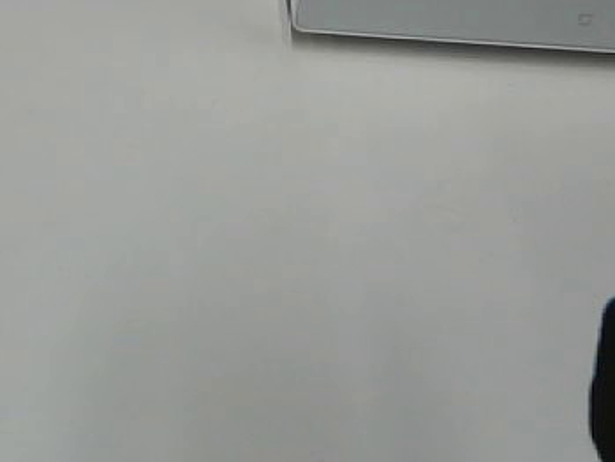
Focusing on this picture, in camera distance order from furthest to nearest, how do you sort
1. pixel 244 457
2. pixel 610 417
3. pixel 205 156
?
pixel 205 156, pixel 244 457, pixel 610 417

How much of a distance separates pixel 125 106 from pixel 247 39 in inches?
3.48

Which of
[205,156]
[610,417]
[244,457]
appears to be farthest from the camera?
[205,156]

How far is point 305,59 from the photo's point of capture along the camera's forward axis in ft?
1.65

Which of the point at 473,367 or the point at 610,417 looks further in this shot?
the point at 473,367

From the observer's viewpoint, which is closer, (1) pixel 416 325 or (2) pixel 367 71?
(1) pixel 416 325

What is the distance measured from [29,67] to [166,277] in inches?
6.36

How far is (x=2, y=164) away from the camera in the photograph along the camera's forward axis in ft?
1.43

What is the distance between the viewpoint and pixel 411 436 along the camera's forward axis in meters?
0.38

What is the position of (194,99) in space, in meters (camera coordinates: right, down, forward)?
(-0.063, -0.073, 0.476)

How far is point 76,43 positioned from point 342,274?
212mm

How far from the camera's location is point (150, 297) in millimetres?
401

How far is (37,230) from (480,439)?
0.22 m

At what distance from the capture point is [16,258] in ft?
1.33

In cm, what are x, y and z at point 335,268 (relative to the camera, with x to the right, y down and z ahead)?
(1.3, 1.8, 42.1)

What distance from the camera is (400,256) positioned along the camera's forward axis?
1.408ft

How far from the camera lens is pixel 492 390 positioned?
0.39 meters

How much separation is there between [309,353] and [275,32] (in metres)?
0.21

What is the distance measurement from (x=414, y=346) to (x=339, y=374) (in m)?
0.04

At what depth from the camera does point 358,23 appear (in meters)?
0.49

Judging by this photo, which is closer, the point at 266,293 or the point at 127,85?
the point at 266,293

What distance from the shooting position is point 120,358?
0.38 metres

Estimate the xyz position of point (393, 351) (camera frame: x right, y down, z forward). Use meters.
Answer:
(0.038, 0.053, 0.399)
